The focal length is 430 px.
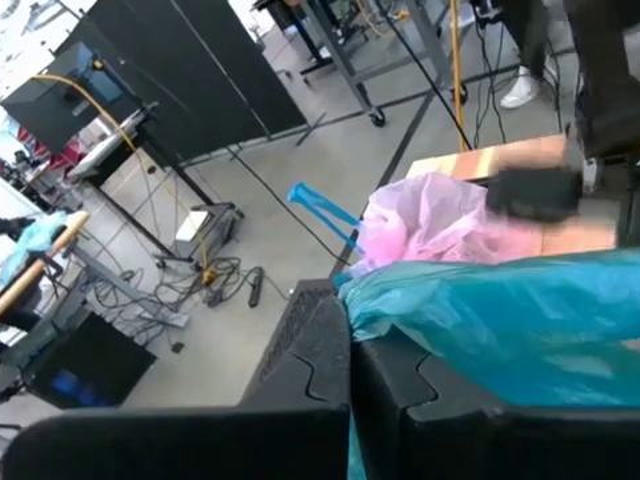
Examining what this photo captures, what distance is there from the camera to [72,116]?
2.533 meters

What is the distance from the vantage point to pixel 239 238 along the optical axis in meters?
3.066

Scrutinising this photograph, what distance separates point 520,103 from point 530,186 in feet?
7.688

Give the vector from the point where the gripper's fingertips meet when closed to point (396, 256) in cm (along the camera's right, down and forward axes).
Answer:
(10.1, 0.4, 50.8)

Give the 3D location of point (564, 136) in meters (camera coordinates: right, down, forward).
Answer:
(0.425, -0.180, 0.757)

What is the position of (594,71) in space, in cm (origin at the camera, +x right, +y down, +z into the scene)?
(31.2, -19.3, 49.7)

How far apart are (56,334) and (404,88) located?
2745 millimetres

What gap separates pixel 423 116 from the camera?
2.754m

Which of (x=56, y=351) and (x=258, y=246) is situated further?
(x=258, y=246)

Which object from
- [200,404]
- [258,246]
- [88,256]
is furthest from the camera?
[258,246]

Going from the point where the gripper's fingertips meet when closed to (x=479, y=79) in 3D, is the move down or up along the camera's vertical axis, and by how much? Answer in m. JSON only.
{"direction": "up", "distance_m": 1.001}

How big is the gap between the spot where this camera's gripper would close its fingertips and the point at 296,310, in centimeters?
108.3

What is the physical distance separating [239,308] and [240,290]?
0.157m

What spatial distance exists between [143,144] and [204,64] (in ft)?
3.406

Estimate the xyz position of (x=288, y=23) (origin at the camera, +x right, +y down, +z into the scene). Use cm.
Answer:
(-30.9, -210.5, 418.8)

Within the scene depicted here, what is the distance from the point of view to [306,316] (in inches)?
44.66

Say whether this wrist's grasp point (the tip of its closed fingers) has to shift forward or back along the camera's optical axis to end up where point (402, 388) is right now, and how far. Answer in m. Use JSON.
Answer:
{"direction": "back", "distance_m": 0.047}

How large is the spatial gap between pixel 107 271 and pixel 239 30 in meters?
1.978

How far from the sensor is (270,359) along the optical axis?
1.096 m

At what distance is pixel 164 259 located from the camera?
3.227 meters

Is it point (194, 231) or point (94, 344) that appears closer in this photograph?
point (94, 344)

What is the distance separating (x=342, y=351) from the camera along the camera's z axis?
7.4 cm

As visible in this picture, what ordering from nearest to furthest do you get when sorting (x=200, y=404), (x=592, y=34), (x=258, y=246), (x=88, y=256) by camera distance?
(x=592, y=34), (x=200, y=404), (x=88, y=256), (x=258, y=246)

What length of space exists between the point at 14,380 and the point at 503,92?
306.2 centimetres

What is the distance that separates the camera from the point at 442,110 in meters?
2.675

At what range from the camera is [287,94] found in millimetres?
3481

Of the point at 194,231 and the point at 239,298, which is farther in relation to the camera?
the point at 194,231
